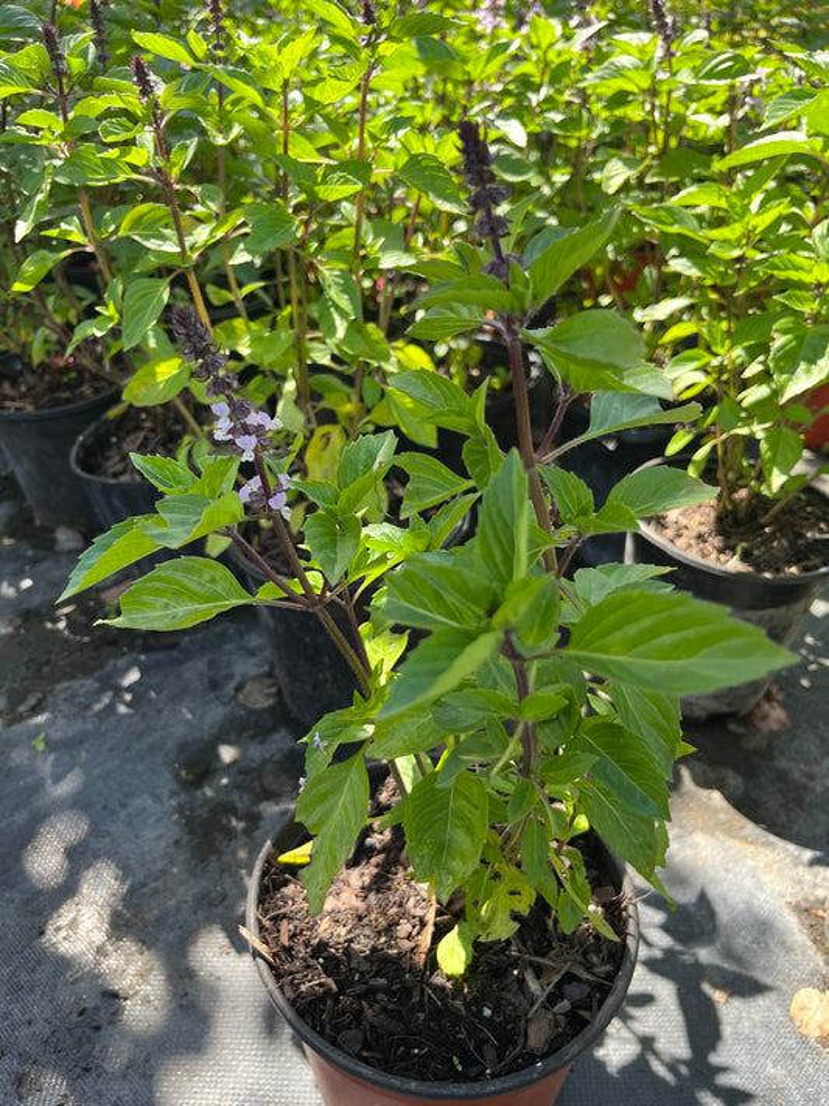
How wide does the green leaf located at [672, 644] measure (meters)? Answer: 0.029
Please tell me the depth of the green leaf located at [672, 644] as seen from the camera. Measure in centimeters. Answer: 29.0
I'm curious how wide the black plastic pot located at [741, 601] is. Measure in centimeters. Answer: 14.9
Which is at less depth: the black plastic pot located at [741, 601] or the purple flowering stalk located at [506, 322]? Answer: purple flowering stalk
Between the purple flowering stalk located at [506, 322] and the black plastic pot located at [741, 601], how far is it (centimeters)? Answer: 44.7
